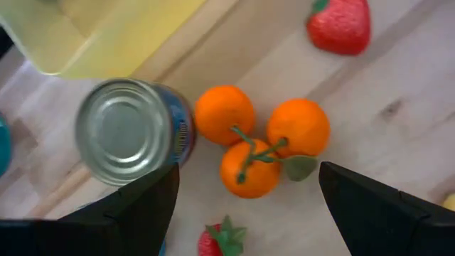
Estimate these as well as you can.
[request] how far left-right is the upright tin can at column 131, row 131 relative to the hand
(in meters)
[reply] 0.079 m to the left.
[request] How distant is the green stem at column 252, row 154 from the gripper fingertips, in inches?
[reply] About 1.4 in.
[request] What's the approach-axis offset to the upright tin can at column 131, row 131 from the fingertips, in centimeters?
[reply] About 5.5 cm.
